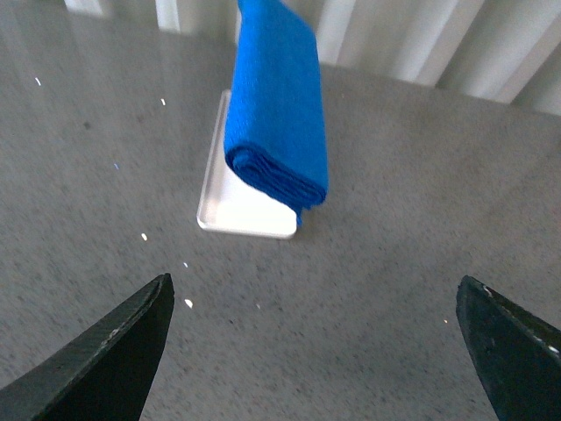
does the spot at pixel [397, 285] sit further than 6 inches away from the lens
Answer:
Yes.
The spot at pixel [547, 259] and the spot at pixel [16, 202]: which of them is farther from the lens?
Answer:
The spot at pixel [547, 259].
Please tell me whether the spot at pixel [426, 232] or the spot at pixel [249, 271] is farther from the camera.
Answer:
The spot at pixel [426, 232].
Give me the depth of the spot at pixel [39, 236].
Answer:
13.3 inches.
Is the spot at pixel [306, 260] less than 35 inches out from the lens?
Answer:
Yes.
I need the actual distance from the spot at pixel [306, 260] to the spot at pixel [426, 232], not the on-screen one.
Answer:
6.6 inches.
